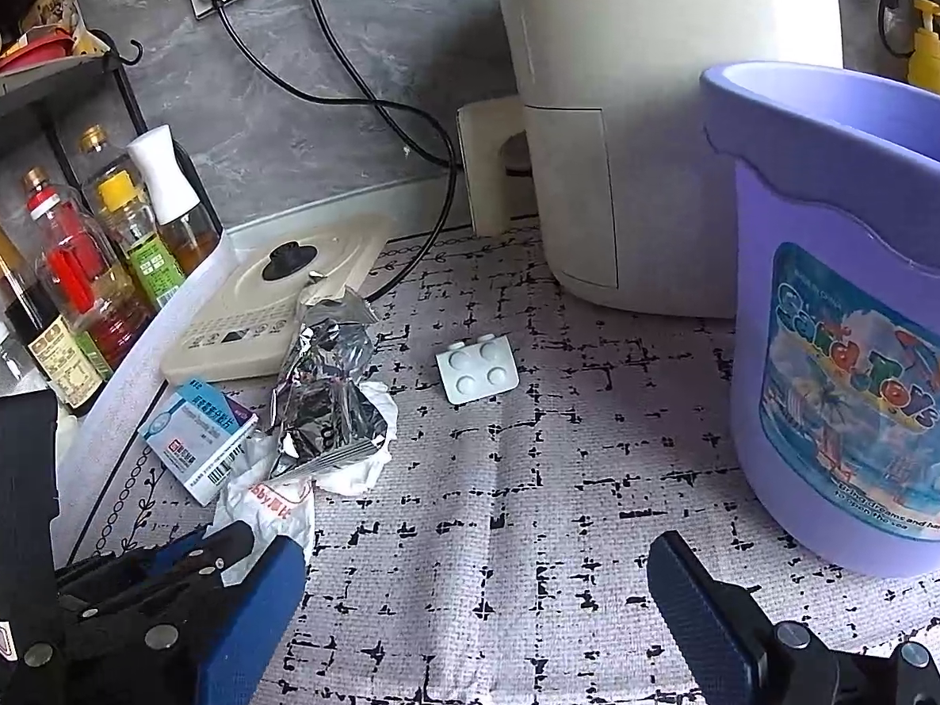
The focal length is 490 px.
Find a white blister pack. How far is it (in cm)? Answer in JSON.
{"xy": [478, 370], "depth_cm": 27.0}
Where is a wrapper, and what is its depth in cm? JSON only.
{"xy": [271, 494], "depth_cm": 24.0}
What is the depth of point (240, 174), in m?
0.455
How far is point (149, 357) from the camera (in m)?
0.382
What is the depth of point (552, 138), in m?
0.240
